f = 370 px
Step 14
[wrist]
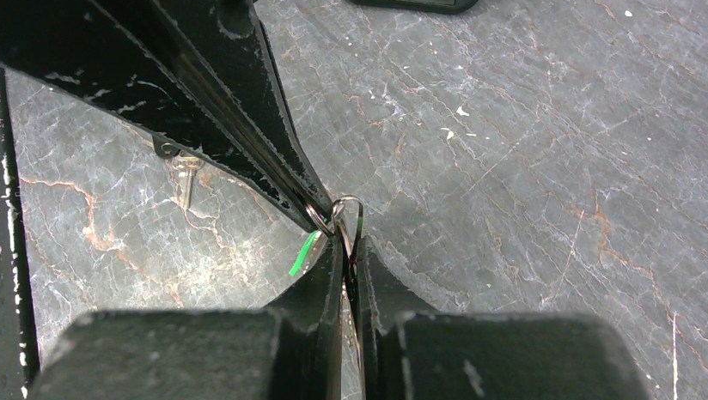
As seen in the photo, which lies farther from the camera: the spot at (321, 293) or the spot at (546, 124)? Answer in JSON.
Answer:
{"answer": "spot at (546, 124)"}
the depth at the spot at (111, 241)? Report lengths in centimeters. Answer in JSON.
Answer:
{"answer_cm": 27.1}
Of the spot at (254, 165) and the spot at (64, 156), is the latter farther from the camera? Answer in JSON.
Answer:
{"answer": true}
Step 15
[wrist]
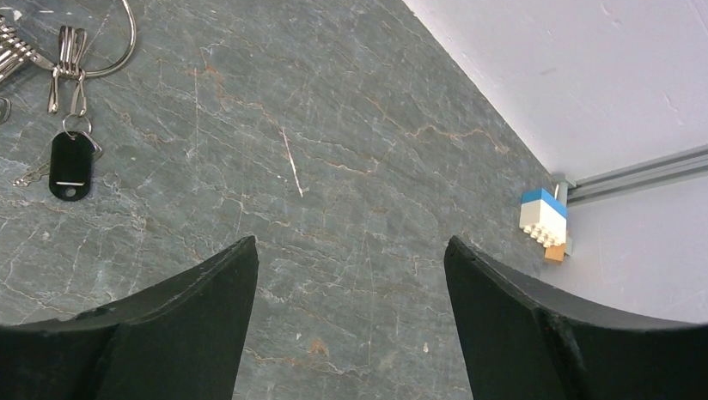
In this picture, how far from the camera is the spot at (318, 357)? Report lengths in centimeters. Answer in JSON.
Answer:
{"answer_cm": 31.4}
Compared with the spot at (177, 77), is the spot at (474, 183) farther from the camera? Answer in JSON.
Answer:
{"answer": true}
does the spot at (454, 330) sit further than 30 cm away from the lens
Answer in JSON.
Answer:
{"answer": true}
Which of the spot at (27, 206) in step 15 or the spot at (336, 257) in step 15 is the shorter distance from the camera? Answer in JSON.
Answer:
{"answer": "spot at (27, 206) in step 15"}
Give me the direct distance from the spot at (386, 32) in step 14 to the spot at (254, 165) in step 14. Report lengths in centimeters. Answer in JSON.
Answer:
{"answer_cm": 28.1}
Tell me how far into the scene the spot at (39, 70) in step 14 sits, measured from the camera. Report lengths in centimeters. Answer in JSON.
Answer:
{"answer_cm": 6.5}
